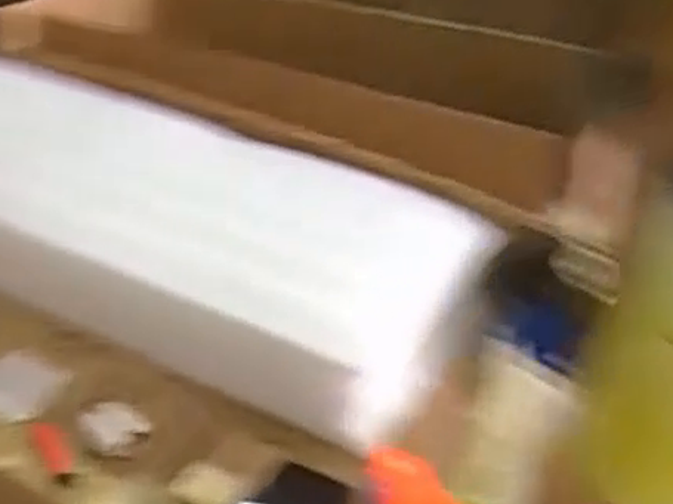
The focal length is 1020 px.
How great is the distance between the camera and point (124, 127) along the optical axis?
1.174m

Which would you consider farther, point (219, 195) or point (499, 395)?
point (219, 195)

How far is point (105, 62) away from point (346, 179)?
373 mm

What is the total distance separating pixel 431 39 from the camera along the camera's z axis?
1.361 meters

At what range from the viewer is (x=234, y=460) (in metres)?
0.905

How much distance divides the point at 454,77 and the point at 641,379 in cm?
103.4

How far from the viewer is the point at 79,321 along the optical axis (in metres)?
1.040

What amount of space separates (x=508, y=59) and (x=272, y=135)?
1.196 feet

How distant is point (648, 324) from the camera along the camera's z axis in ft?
1.226

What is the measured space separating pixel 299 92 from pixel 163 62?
0.559 ft

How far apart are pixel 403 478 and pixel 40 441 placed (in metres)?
0.345

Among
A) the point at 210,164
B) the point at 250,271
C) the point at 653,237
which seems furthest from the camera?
the point at 210,164

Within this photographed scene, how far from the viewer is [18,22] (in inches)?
51.23

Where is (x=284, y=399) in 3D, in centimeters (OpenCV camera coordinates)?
(-4.8, 13.6, 93.5)

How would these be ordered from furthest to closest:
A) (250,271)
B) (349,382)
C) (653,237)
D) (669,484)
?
(250,271) > (349,382) > (669,484) > (653,237)

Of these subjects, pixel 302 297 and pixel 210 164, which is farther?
pixel 210 164

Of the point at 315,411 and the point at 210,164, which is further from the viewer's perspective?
the point at 210,164

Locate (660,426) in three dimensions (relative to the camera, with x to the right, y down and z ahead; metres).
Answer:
(0.121, 0.066, 0.388)

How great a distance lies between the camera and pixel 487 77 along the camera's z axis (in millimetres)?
1364

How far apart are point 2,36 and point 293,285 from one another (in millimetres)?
597

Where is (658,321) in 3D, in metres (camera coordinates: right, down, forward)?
(0.115, 0.025, 0.371)

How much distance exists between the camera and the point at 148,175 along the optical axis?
108.4 cm

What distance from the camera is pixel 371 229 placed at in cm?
102.5
